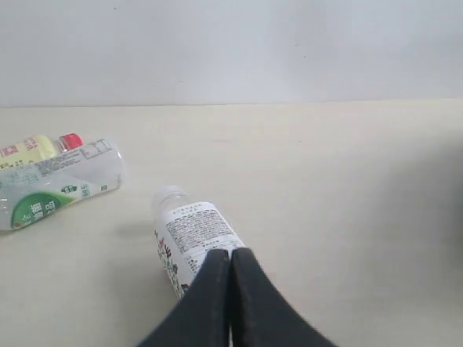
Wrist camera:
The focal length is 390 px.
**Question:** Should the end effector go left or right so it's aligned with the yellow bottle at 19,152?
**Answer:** Left

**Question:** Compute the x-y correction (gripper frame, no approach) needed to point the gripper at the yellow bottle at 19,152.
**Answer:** 238 mm to the left, then 66 mm down

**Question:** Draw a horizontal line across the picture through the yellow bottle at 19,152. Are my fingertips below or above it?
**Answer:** Below

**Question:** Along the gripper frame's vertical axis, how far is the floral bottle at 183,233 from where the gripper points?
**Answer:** 85 mm down

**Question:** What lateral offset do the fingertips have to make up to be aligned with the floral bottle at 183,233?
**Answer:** 34 mm to the left

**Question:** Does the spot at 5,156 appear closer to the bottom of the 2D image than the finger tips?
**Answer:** No

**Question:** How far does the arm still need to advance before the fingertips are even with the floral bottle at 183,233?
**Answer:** Approximately 177 mm

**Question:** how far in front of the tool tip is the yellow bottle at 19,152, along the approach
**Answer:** Approximately 334 mm

